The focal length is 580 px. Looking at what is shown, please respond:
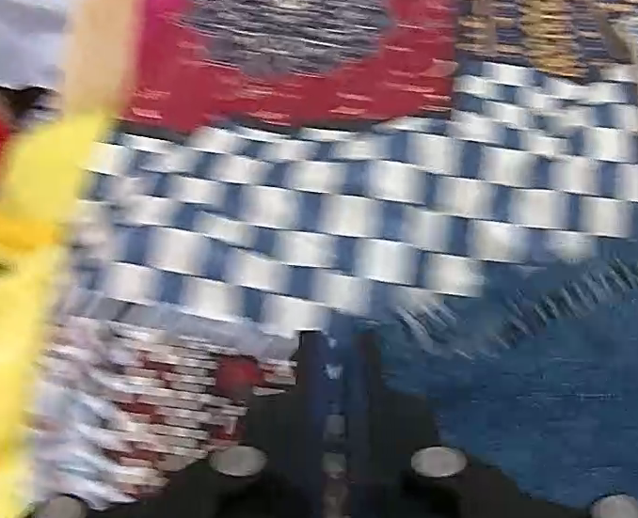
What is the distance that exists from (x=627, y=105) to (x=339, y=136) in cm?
12.6

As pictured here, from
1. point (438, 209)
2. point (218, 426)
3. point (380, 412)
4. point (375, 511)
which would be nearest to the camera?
point (375, 511)

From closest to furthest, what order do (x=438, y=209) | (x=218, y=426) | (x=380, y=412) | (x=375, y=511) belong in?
(x=375, y=511)
(x=380, y=412)
(x=218, y=426)
(x=438, y=209)

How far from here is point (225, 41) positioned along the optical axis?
28.5cm

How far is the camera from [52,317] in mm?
190

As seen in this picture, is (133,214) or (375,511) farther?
(133,214)

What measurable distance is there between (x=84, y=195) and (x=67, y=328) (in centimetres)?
7.4

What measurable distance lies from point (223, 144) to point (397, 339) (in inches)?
4.10

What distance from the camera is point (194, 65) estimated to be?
27.6 centimetres

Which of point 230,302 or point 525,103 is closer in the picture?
point 230,302

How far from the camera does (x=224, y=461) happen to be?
0.082 meters

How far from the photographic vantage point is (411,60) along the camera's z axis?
10.86 inches

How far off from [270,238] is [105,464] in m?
0.099

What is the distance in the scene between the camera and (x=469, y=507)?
2.85 inches

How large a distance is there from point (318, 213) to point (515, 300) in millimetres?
77

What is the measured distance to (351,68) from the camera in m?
0.278

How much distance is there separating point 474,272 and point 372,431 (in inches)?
4.96

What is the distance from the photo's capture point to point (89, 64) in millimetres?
278

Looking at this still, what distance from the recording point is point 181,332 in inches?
7.55

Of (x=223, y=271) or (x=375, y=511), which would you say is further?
(x=223, y=271)

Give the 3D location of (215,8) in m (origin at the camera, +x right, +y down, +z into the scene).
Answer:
(-0.058, -0.137, 0.293)

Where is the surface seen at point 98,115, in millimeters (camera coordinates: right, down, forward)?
(-107, -67, 256)

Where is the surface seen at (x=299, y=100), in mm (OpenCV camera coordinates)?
(-9, -73, 258)
